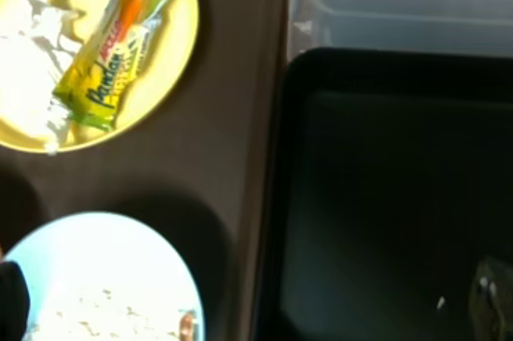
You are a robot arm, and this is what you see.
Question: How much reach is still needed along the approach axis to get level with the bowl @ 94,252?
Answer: Roughly 0.134 meters

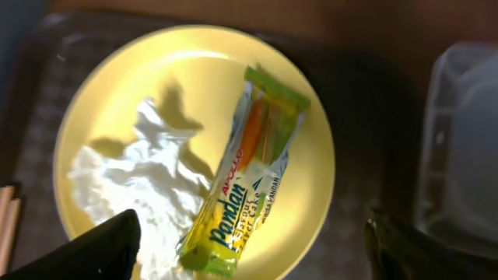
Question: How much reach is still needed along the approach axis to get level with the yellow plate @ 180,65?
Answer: Roughly 0.121 meters

